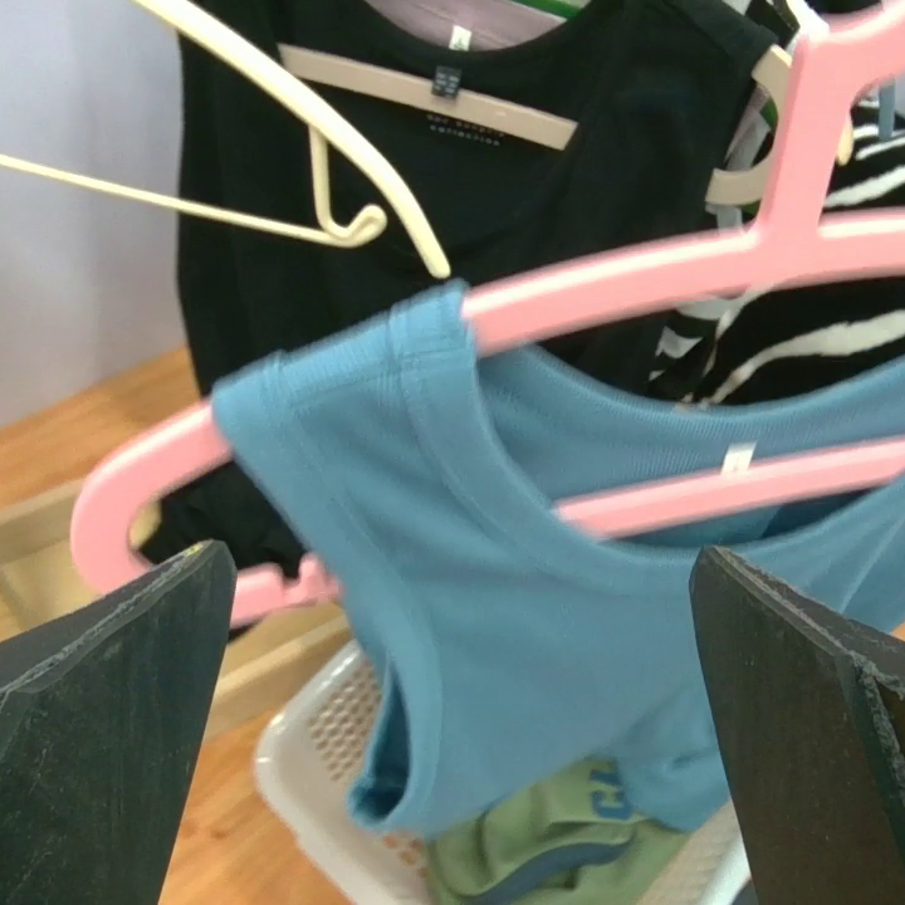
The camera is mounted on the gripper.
Input: Does the blue fabric near (411, 444) fall outside a 40 millimeters radius around the gripper's fingertips?
A. No
B. Yes
Output: B. Yes
Input: Straight-line distance from the fingertips of the gripper to the white basket near (311, 745): at most 200 millimeters?
A. No
B. Yes
Output: A. No
